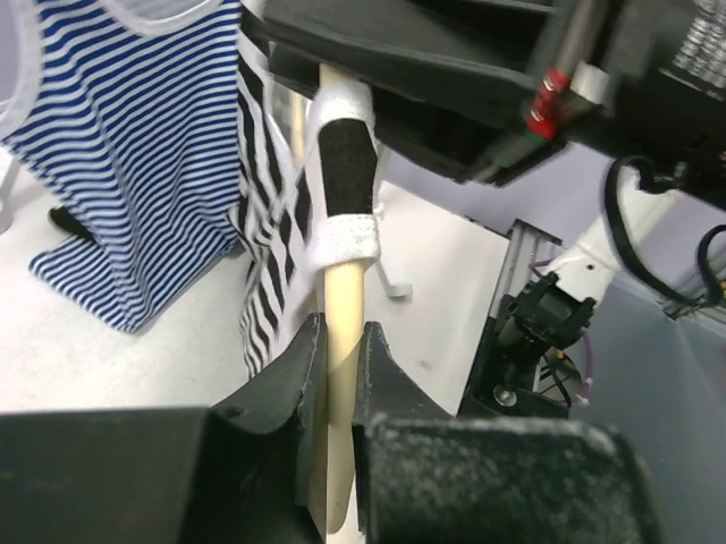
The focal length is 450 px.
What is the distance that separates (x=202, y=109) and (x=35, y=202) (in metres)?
0.29

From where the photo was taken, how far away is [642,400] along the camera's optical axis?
2.016 ft

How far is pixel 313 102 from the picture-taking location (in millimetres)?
140

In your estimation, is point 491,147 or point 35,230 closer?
point 491,147

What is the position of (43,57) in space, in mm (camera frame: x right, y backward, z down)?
(-225, -314, -157)

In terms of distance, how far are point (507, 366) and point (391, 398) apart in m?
0.53

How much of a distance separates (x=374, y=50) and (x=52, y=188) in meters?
0.38

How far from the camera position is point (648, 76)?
0.13 metres

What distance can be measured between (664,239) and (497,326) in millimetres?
344

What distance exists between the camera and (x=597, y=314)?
712 mm

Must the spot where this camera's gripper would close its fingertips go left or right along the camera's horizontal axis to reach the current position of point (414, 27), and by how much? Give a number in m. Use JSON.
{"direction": "right", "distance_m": 0.021}

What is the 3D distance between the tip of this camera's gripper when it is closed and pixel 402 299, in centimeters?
48.4

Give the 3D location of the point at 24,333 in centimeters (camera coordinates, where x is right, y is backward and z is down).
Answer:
(-35.5, -46.6, 6.0)

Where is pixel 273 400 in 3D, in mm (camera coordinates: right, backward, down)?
(-16, -80, 22)

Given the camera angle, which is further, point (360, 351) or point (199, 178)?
point (199, 178)

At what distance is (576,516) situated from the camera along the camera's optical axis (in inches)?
1.15

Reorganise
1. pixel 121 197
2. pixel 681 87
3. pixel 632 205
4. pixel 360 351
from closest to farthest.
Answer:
1. pixel 360 351
2. pixel 681 87
3. pixel 121 197
4. pixel 632 205

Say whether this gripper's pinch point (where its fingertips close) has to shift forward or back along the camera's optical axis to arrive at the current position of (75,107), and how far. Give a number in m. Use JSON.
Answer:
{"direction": "forward", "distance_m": 0.191}

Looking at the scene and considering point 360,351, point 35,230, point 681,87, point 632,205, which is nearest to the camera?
point 360,351

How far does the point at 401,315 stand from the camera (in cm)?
60.9

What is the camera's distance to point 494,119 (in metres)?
0.13

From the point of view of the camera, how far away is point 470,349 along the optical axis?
600mm

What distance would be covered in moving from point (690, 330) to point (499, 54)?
2.693 ft

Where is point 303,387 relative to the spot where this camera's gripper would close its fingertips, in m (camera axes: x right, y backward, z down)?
(-0.006, 0.062, 0.004)

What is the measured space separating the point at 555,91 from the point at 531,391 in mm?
512

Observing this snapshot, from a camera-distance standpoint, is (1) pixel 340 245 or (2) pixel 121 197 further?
(2) pixel 121 197

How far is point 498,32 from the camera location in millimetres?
128
